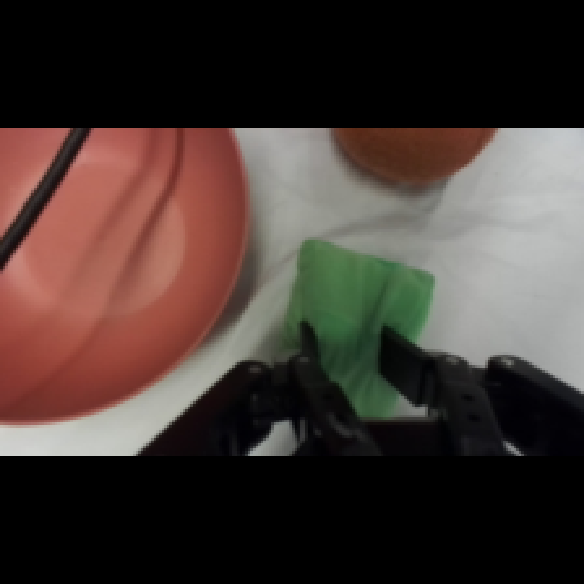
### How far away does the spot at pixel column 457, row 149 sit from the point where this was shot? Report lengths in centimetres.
Around 15.0 centimetres.

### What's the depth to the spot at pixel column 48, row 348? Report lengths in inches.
6.5 inches from the camera.

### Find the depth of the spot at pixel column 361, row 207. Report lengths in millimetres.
Close to 198 millimetres.

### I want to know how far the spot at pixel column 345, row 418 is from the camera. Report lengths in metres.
Its depth is about 0.080 metres.

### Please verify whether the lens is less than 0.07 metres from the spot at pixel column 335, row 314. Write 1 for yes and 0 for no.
0

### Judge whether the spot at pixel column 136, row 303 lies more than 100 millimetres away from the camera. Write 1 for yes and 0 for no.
1

